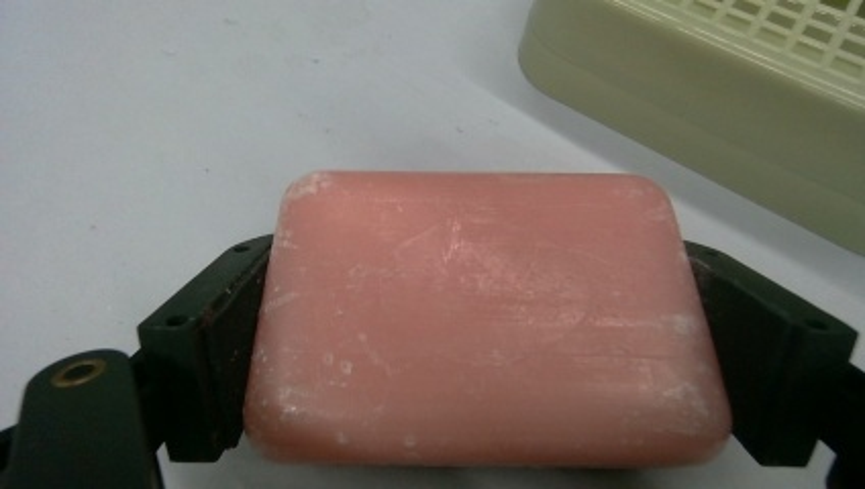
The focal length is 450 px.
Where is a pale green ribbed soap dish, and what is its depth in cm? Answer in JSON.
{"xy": [725, 78], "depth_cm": 10.0}
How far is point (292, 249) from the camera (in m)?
0.08
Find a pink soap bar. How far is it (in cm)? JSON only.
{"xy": [484, 337], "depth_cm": 6.9}
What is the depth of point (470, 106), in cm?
13.2
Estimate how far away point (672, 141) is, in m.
0.12
